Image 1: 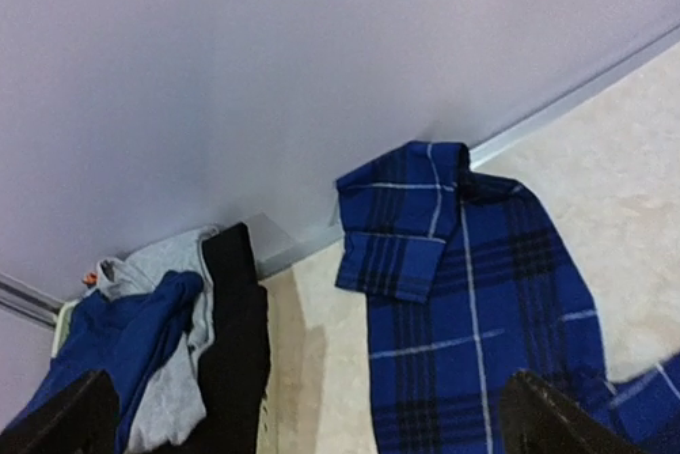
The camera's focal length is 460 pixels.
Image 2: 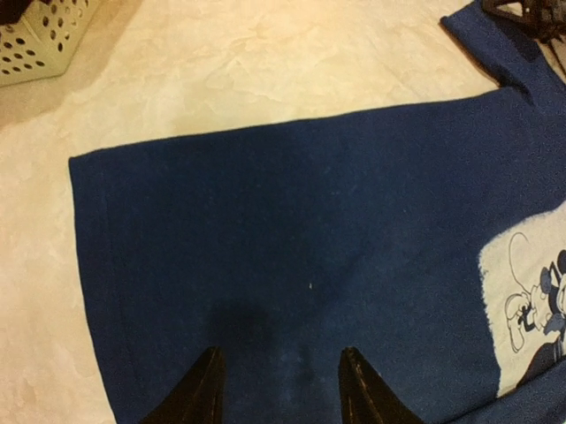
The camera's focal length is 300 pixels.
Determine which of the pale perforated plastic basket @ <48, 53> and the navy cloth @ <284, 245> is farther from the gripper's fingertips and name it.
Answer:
pale perforated plastic basket
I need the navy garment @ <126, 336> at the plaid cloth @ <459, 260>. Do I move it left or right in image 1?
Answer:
right
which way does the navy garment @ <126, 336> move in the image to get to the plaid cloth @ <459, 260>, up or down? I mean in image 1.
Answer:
up
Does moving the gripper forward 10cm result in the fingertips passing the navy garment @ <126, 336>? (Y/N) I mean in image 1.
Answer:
N
